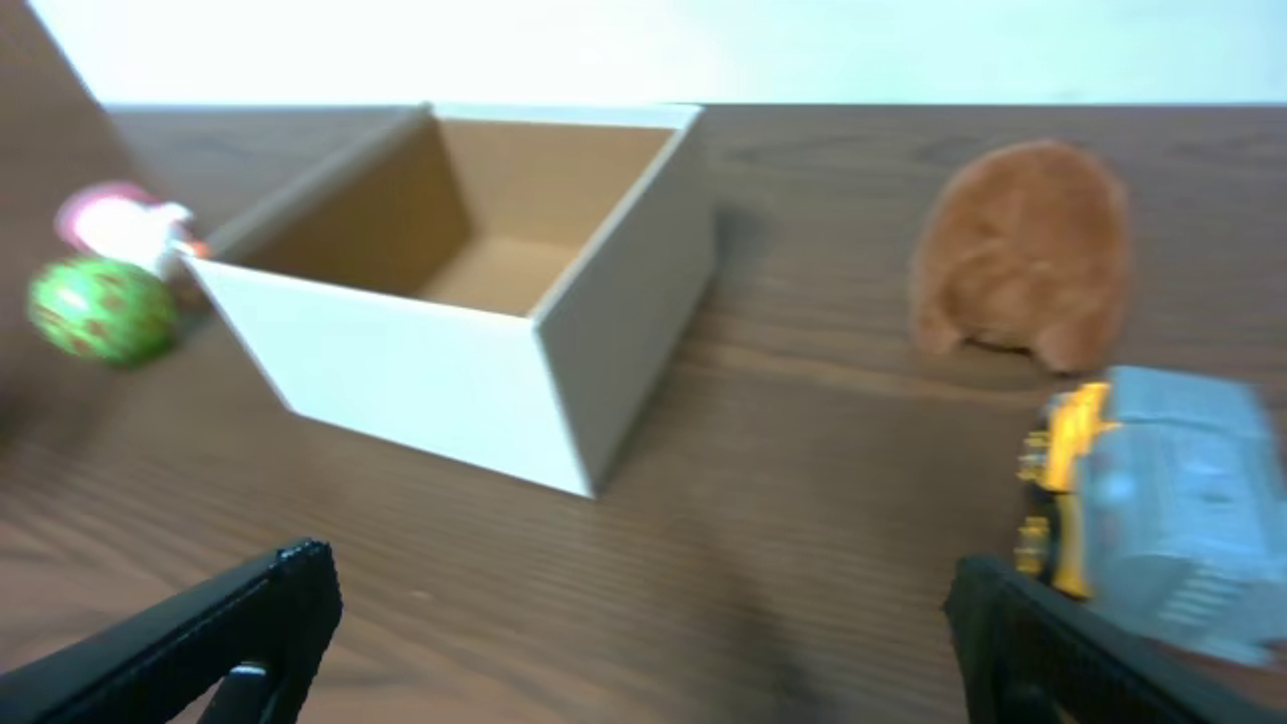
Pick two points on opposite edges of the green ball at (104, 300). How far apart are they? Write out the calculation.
Actual span ≈ 6.2 cm
Edges: (93, 358), (113, 259)
Span in pixels = √((113 - 93)² + (358 - 259)²) = 101 px
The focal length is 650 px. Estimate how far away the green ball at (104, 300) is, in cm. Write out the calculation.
Depth = focal length × actual span / span in pixels = 650 × 6.2 / 101 = 39.9 cm
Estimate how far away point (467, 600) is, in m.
0.265
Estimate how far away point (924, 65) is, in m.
0.527
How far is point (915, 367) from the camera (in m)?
0.326
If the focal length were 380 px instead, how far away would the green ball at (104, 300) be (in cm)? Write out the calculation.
Depth = focal length × actual span / span in pixels = 380 × 6.2 / 101 = 23.3 cm
